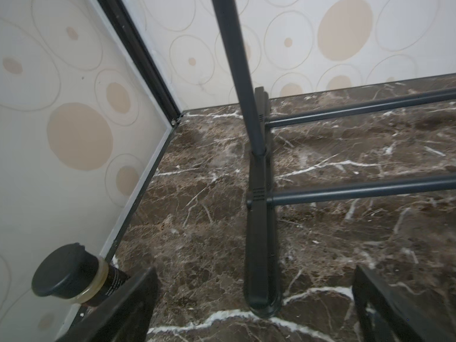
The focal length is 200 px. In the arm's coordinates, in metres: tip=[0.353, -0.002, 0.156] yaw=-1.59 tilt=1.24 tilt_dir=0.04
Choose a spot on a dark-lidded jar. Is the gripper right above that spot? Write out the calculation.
Dark-lidded jar: pixel (66, 276)
Spot straight below the gripper: (281, 325)
Offset right in the image ≈ -0.173 m
Offset up in the image ≈ 0.024 m
Image right, in the arm's axes = (cos(yaw), sin(yaw)) = (cos(-1.59), sin(-1.59)) = (-0.019, -1.000)
Image up, in the arm's axes = (-sin(yaw), cos(yaw)) = (1.000, -0.019)
Move = offset right · image right + offset up · image up = -0.173 · (-0.019, -1.000) + 0.024 · (1.000, -0.019) = (0.027, 0.173) m
Target = tip + move = (0.353, -0.002) + (0.027, 0.173) = (0.380, 0.171) m
Length of the move = √(0.027² + 0.173²) = 0.175 m
Lined up (within 0.02 m)? 0.175 ≥ 0.02, so no
